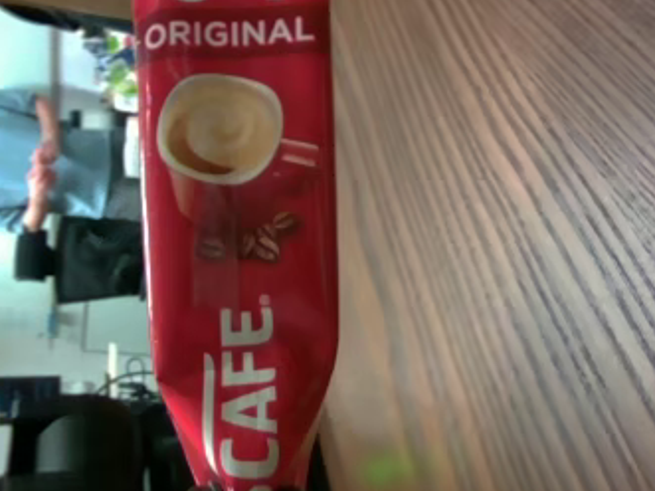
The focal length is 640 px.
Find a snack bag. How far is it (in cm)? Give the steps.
Pixel: (232, 24)
Edges: (146, 257), (334, 253)
Span in the image = sqrt((334 - 146)^2 + (257 - 253)^2) = 188 px
Actual span: about 2.6 cm
Distance = focal length * actual span / span in the image = 640 * 2.6 / 188 = 8.9 cm
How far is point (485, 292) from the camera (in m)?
0.23
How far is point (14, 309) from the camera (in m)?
3.28
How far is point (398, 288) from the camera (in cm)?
28.7
